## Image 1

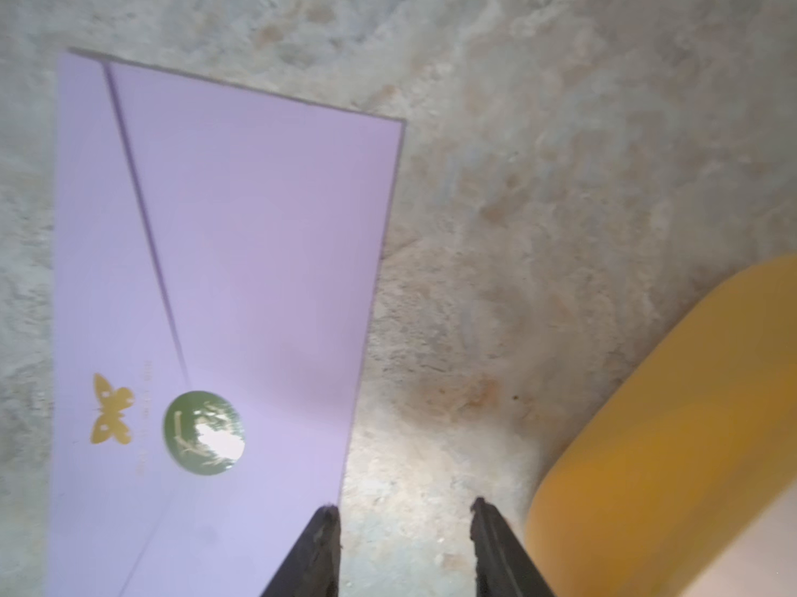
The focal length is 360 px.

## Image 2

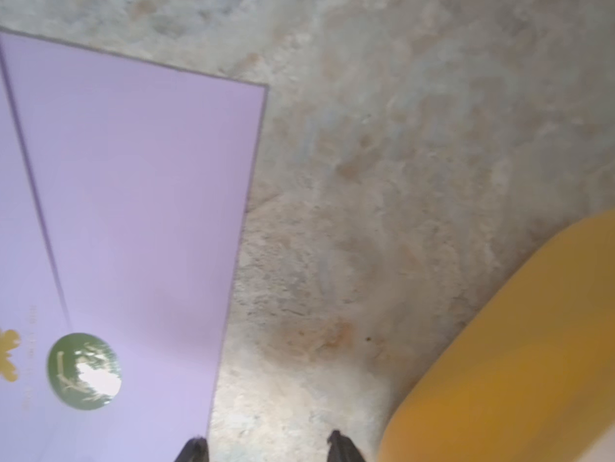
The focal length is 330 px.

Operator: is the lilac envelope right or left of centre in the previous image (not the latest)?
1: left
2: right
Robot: 1
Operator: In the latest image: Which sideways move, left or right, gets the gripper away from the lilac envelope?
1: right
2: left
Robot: 1
